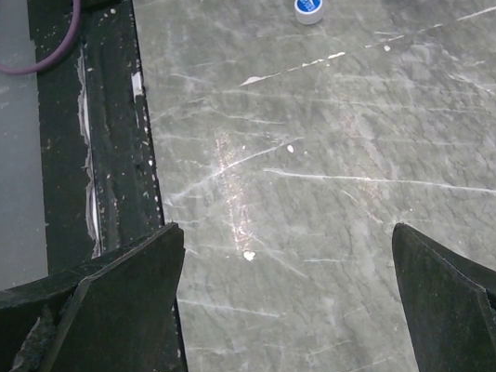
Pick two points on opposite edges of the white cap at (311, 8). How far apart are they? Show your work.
Real size ~ 3.0 cm
Opposite edges: (294, 8), (323, 8)
Apparent size = 323 - 294 = 29 px
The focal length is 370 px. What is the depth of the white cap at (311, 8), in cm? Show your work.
Distance from the camera = focal length * real size / apparent size = 370 * 3.0 / 29 = 38.3 cm
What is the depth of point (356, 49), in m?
0.371
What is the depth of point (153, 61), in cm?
39.8
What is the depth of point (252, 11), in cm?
40.1
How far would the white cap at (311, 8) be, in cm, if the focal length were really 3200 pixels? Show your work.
Distance from the camera = focal length * real size / apparent size = 3200 * 3.0 / 29 = 331.0 cm
